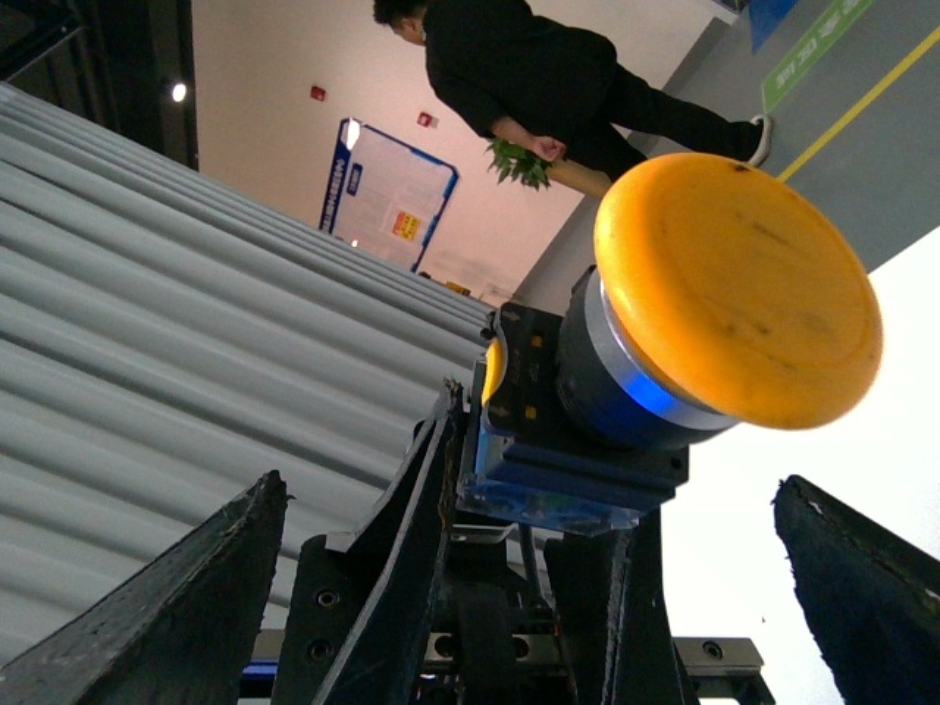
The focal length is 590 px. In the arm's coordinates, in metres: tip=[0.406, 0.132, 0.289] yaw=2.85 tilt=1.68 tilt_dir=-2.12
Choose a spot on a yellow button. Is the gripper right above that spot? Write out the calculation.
Yellow button: pixel (735, 294)
Where the gripper would land: (517, 490)
Gap right in the picture: about 0.043 m
Gap up in the picture: about -0.031 m, after correcting for the viewing angle (in raw pixels, the point is above the landing spot)
Picture right, in the arm's axes = (cos(yaw), sin(yaw)) = (cos(2.85), sin(2.85)) = (-0.958, 0.287)
Picture up, in the arm's axes = (-sin(yaw), cos(yaw)) = (-0.287, -0.958)
Move = gap right * picture right + gap up * picture up = 0.043 * (-0.958, 0.287) + (-0.031) * (-0.287, -0.958) = (-0.032, 0.042) m
Goal = tip + move = (0.406, 0.132) + (-0.032, 0.042) = (0.374, 0.174) m
Distance to move = sqrt((-0.032)^2 + 0.042^2) = 0.053 m
Lined up (within 0.02 m)? 0.053 >= 0.02, so no
